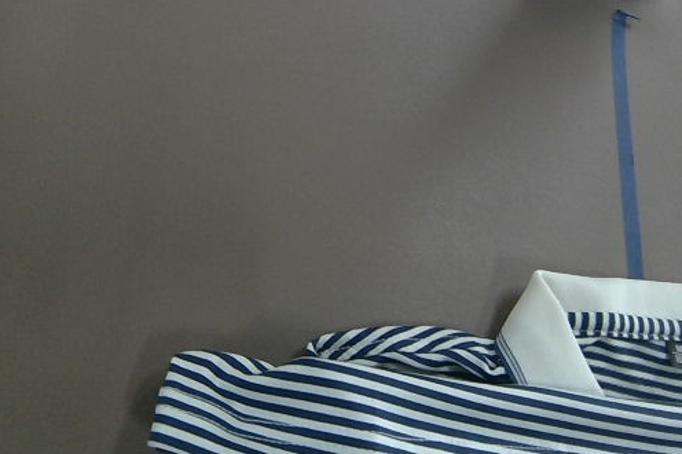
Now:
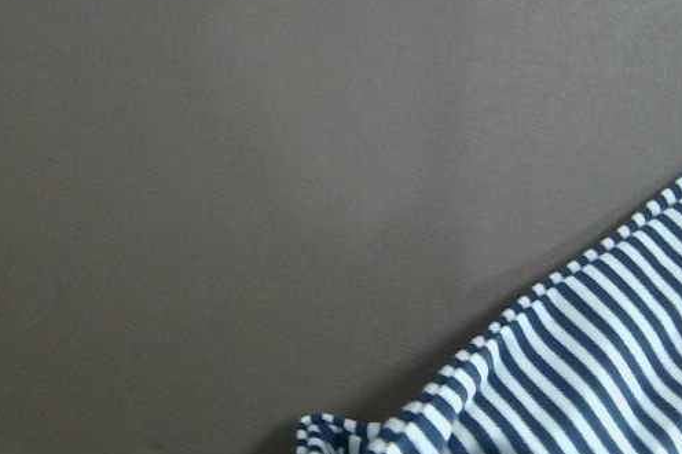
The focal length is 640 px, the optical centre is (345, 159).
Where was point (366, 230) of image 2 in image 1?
out of view
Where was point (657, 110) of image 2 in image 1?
out of view
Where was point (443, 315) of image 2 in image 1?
out of view
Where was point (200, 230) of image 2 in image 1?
out of view
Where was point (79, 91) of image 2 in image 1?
out of view
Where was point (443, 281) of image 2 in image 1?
out of view
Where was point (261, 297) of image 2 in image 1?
out of view
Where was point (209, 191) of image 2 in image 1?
out of view
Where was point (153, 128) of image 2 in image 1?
out of view
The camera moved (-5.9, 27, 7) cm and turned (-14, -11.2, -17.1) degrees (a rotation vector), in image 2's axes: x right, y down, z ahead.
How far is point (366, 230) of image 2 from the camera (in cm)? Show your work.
In image 1: out of view, so can't triangulate
Depth by eye ≈ 17.1 cm
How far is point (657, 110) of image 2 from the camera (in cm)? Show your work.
In image 1: out of view, so can't triangulate
Depth by eye ≈ 18.9 cm
